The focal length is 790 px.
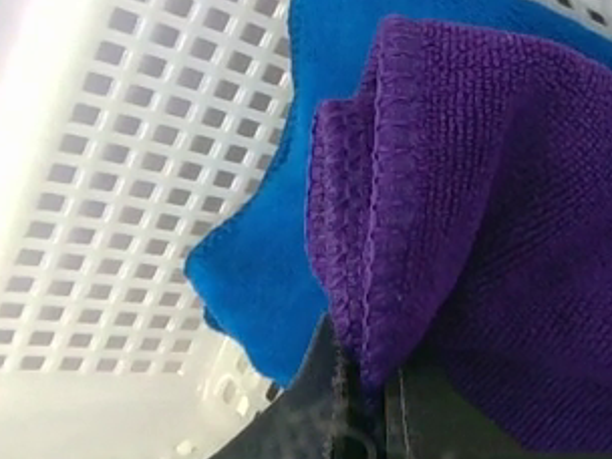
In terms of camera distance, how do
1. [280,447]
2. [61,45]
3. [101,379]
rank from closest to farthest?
[280,447] < [61,45] < [101,379]

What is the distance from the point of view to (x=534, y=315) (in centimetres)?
14.4

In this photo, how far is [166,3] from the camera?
24.4 centimetres

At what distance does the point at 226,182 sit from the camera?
292 mm

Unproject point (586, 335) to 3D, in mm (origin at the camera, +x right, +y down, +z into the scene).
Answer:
(53, 20, 144)

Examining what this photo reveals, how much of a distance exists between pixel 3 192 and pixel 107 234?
0.04 metres

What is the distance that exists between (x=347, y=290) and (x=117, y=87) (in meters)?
0.15

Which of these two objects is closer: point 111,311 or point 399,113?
point 399,113

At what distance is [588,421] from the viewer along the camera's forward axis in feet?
0.45

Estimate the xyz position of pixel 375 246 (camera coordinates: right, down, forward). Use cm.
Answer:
(1.1, 0.3, 12.0)

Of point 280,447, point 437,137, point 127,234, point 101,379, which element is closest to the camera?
point 280,447

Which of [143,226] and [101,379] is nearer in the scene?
[143,226]

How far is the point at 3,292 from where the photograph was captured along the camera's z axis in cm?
26.8

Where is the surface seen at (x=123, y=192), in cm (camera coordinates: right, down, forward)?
(-6.0, -1.2, 27.2)

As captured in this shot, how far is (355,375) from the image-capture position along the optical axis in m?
0.11

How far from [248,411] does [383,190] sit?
21.6cm

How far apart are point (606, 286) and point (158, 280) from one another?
192mm

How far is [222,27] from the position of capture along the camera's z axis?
0.26 meters

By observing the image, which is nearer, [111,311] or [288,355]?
[288,355]

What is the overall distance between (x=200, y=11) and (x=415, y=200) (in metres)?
0.15

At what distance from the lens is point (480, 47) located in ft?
0.46

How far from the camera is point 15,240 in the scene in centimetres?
25.9

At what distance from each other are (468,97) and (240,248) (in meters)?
0.16
